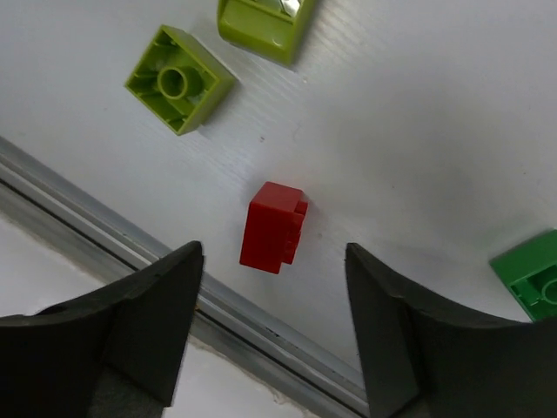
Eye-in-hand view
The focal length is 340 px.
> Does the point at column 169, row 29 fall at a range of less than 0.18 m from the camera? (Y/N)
Y.
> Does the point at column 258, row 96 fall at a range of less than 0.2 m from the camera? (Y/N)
Y.
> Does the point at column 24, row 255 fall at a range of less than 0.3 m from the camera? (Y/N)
Y.
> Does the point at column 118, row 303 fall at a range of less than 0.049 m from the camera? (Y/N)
N.
